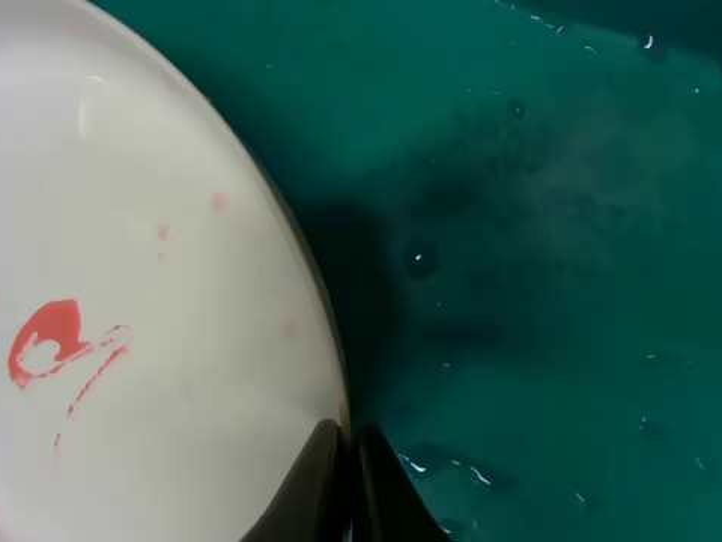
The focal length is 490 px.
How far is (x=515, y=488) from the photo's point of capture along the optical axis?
13.0 cm

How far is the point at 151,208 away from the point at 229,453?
0.07 m

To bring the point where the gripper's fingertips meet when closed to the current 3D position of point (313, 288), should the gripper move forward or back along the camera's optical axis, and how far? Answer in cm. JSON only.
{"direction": "forward", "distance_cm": 2.3}

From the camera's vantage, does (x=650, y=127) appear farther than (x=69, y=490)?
No

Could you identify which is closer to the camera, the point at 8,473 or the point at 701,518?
the point at 701,518

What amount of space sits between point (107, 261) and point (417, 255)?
84 mm

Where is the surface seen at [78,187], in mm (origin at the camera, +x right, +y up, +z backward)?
(-75, 22, -127)

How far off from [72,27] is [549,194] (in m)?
0.12

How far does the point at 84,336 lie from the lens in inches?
5.34

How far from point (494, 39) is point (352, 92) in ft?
0.12

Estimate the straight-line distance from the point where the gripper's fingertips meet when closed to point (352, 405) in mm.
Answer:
42

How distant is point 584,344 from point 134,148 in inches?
4.85

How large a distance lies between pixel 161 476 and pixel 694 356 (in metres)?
0.14

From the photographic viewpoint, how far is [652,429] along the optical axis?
4.83 inches

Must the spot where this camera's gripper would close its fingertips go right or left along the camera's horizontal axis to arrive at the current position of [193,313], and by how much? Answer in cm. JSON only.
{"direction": "left", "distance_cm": 4.1}

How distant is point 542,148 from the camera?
121 mm

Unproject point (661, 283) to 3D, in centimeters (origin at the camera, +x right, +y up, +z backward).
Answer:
(7.2, -0.3, -11.9)

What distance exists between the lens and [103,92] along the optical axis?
0.12m

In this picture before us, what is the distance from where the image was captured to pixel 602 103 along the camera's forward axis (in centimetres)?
11.7

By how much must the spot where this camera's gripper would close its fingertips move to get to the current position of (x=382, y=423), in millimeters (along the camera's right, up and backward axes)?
(9, -8, -40)

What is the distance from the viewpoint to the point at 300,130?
5.17 inches

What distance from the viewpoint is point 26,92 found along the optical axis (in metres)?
0.12

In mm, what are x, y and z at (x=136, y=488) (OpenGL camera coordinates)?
(-63, -61, -135)

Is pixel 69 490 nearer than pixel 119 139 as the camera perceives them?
No

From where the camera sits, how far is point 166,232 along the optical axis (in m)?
0.12
